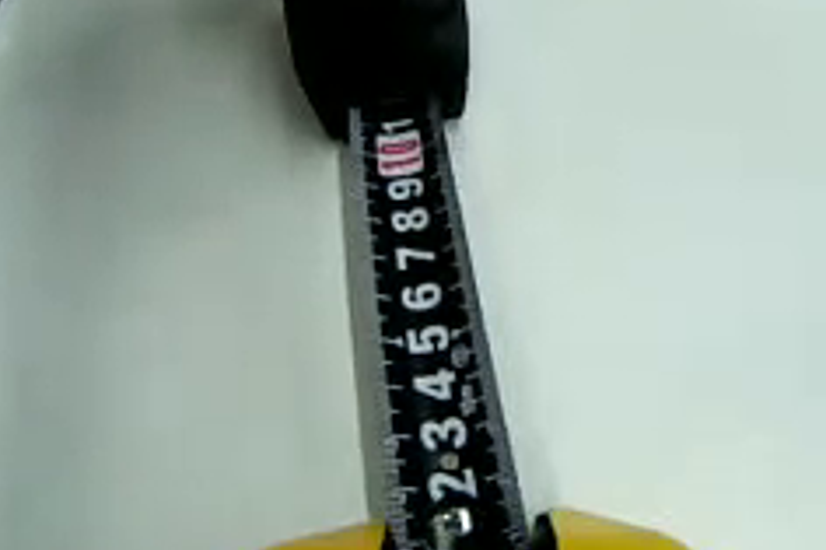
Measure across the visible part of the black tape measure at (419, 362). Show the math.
Real span ≈ 2.2 cm
Endpoints: (373, 371), (486, 350)
Span in pixels = sqrt((486 - 373)^2 + (371 - 350)^2) = 115 px
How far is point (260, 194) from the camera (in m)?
0.18
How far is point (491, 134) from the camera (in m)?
0.19
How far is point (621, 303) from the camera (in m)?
0.16
